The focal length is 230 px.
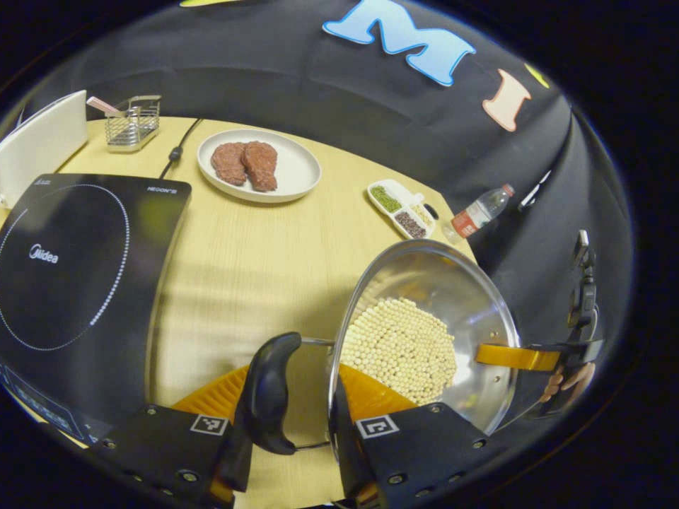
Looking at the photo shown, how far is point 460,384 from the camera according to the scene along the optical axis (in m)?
0.21

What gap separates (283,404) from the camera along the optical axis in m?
0.08

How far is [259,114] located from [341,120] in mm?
211

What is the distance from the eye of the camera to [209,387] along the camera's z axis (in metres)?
0.08

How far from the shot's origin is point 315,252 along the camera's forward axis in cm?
31.1

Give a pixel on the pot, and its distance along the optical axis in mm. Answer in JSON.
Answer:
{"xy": [466, 283], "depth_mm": 252}

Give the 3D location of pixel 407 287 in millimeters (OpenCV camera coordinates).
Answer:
(76, 40, 241)

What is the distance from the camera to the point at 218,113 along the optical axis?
0.40m

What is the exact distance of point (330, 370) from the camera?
105 mm

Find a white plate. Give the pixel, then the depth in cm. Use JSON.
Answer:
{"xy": [296, 173], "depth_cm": 38.3}

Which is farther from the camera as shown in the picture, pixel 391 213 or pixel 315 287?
pixel 391 213

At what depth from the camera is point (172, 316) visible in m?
0.17

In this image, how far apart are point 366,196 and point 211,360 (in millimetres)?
435

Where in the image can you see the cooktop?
(77, 283)

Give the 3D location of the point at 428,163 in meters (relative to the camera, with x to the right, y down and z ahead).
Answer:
(0.314, -0.342, 0.668)

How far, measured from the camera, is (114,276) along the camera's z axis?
0.382 feet

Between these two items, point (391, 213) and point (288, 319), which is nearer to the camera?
point (288, 319)

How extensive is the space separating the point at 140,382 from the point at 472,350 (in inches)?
14.12

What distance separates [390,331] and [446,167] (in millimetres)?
728

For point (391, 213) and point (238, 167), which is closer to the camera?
point (238, 167)
